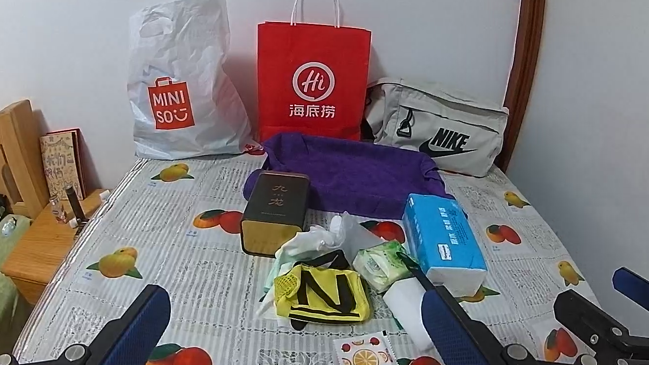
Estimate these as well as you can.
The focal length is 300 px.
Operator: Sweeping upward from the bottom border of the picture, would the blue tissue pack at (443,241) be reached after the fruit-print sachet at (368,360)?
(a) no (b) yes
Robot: b
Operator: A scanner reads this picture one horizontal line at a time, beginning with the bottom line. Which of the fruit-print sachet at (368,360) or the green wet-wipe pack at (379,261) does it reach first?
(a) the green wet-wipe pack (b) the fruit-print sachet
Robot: b
